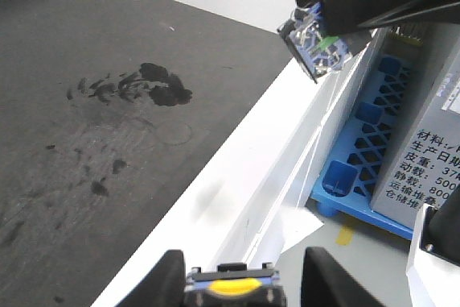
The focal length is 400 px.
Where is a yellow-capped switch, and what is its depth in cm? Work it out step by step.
Location: (232, 288)
Endpoints: (208, 289), (260, 286)
Apparent span = sqrt((260 - 208)**2 + (289 - 286)**2) = 52 px
Real span ~ 1.4 cm
Depth = focal length * real span / apparent span = 400 * 1.4 / 52 = 10.8 cm
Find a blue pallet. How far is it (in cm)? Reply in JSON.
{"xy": [344, 187], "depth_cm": 130.5}
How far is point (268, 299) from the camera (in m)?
0.104
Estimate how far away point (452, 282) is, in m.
0.451
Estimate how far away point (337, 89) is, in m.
0.843
